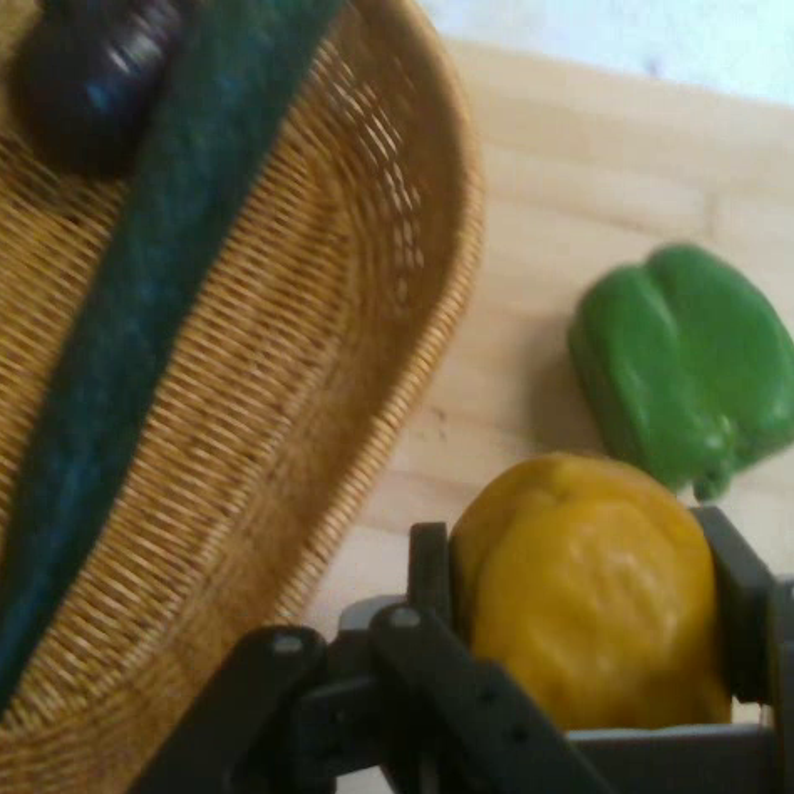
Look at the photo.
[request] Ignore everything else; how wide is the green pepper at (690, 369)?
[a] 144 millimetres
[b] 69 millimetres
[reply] b
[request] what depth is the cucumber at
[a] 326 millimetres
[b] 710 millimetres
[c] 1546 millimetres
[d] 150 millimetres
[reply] a
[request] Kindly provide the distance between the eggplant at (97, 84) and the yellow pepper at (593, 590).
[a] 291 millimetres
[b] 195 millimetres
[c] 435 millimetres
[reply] a
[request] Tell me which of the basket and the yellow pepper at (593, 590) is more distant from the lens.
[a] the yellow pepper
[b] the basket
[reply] b
